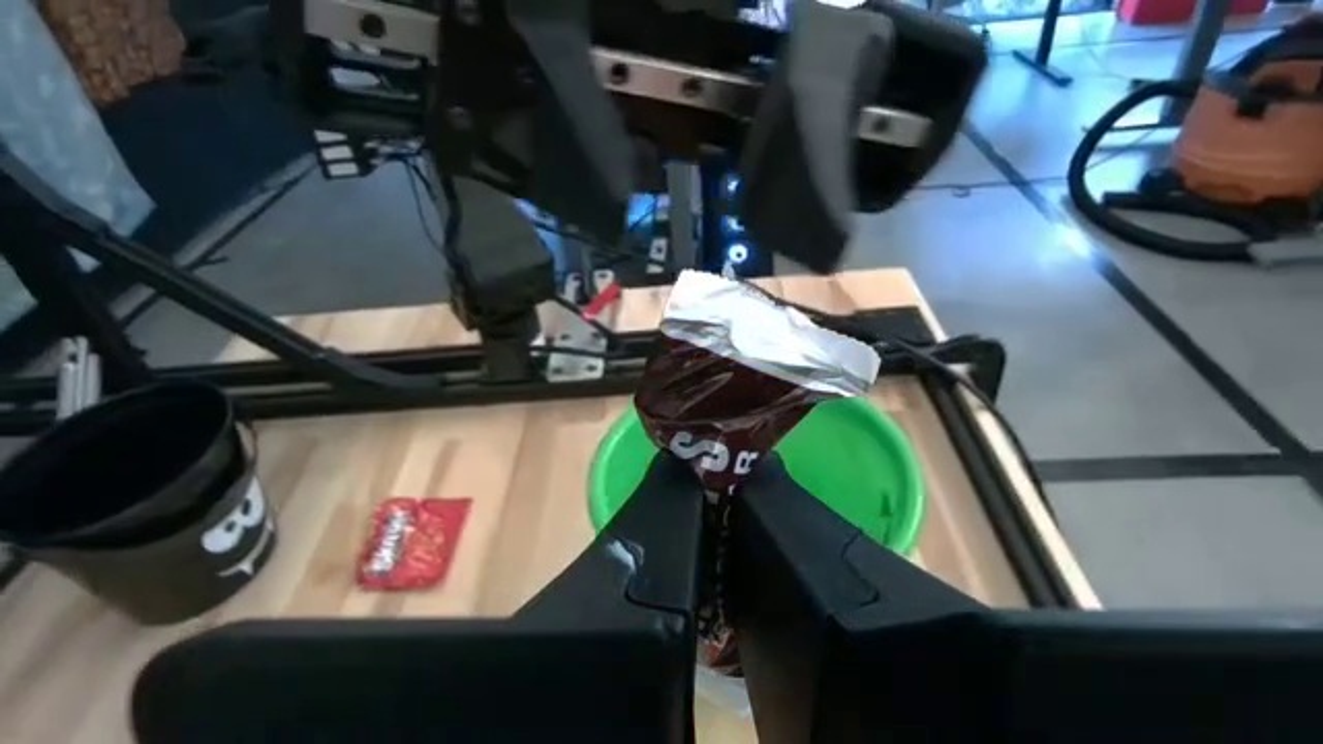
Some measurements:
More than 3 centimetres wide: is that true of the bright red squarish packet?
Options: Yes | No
Yes
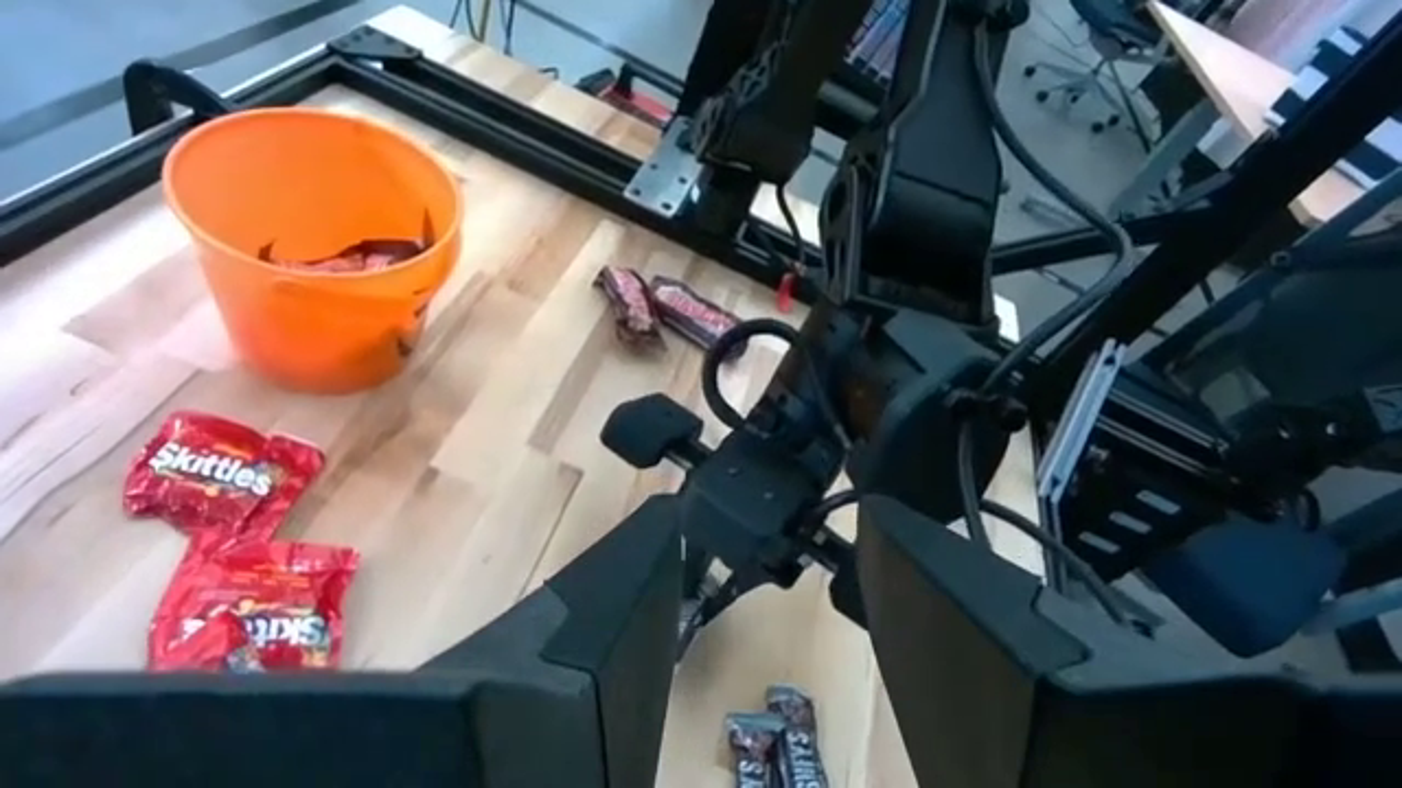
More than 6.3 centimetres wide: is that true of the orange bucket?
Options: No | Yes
Yes
